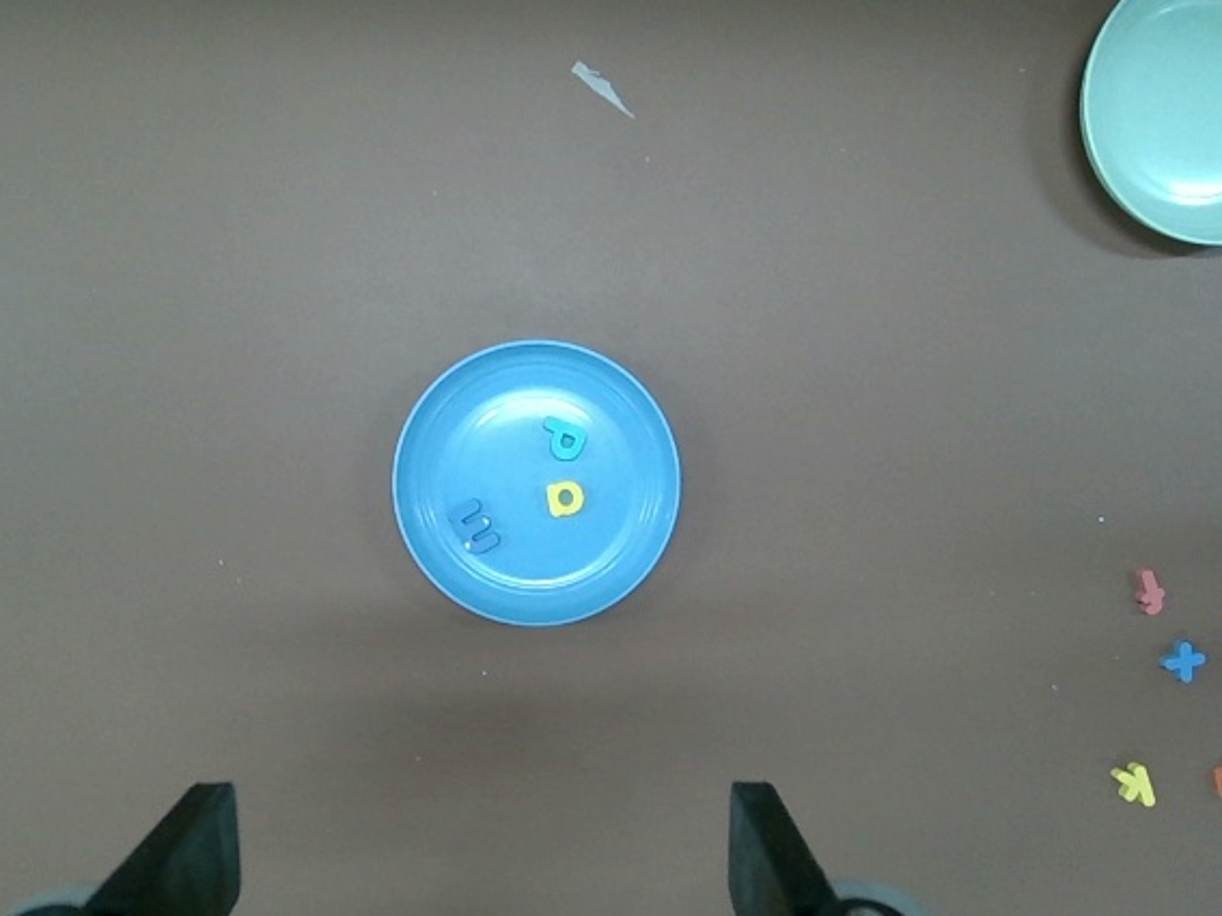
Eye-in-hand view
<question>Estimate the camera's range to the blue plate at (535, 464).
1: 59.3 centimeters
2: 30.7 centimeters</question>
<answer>1</answer>
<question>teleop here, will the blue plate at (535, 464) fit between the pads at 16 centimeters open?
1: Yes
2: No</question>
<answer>2</answer>
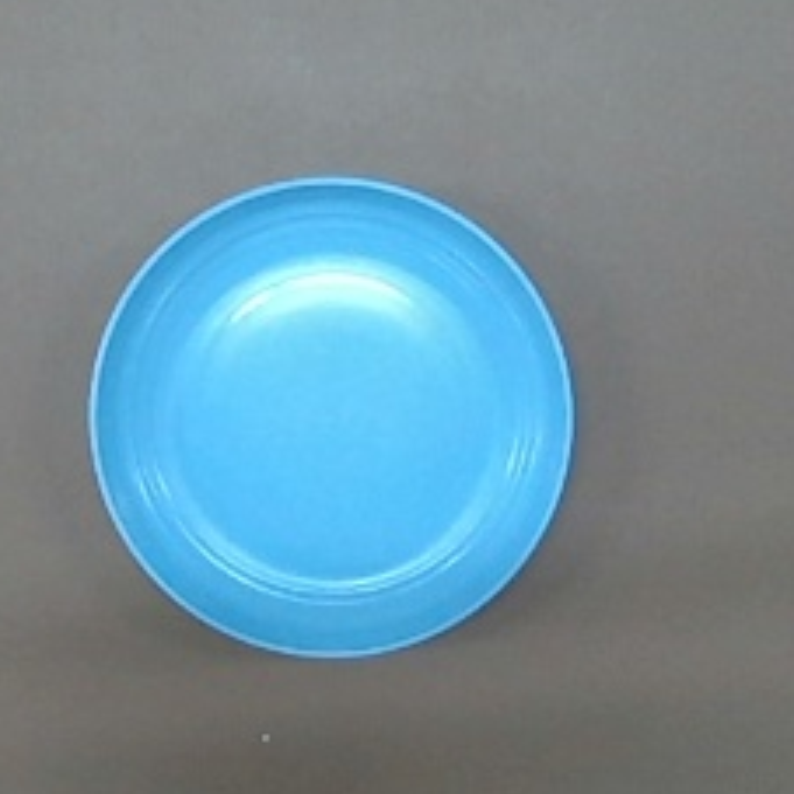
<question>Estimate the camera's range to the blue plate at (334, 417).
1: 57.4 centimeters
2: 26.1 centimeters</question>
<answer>1</answer>
